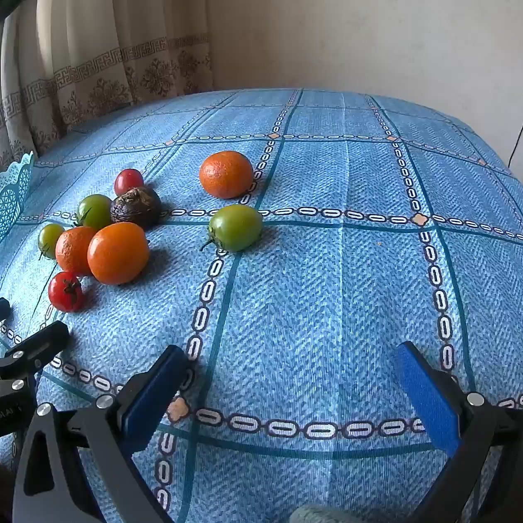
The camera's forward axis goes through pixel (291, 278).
Q1. Tell me the coordinates of the mandarin in the camera's frame of reference, where the axes are x right, y down, z forward, in cm.
A1. -4.4, -6.9, 16.4

